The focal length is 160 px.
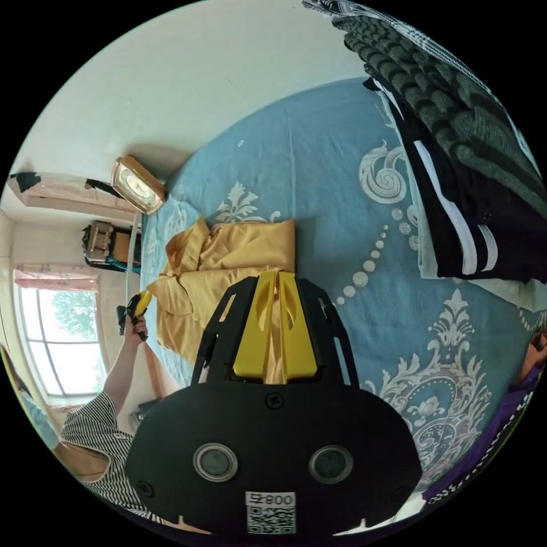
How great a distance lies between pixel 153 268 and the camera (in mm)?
708

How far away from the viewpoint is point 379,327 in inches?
6.91

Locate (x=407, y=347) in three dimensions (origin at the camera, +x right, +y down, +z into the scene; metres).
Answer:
(0.167, 0.087, 0.150)

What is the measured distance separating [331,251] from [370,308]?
0.095 metres

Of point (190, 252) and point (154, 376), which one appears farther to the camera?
point (154, 376)

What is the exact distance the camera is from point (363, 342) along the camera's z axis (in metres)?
0.185

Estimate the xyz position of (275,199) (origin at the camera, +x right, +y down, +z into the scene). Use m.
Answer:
(-0.001, -0.148, 0.276)

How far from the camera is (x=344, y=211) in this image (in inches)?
8.15

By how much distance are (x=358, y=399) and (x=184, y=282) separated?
46.9 cm

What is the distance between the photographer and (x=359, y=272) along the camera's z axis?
0.640 ft

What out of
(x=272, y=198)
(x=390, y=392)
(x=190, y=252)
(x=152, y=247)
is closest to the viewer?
(x=390, y=392)

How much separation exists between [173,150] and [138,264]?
2301 millimetres

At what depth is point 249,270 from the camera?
0.283m

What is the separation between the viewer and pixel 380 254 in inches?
7.05

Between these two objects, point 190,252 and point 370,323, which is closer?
point 370,323

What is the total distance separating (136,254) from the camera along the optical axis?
6.230 feet

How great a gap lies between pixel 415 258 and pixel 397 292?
0.049m

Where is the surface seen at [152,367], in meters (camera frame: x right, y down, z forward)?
(-2.743, 1.964, 2.593)

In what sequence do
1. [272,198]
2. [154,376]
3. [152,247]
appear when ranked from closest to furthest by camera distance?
[272,198], [152,247], [154,376]

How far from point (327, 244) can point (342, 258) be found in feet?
0.100

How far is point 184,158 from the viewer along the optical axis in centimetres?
56.3

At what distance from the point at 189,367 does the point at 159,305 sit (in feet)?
0.905

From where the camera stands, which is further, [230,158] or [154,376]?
[154,376]
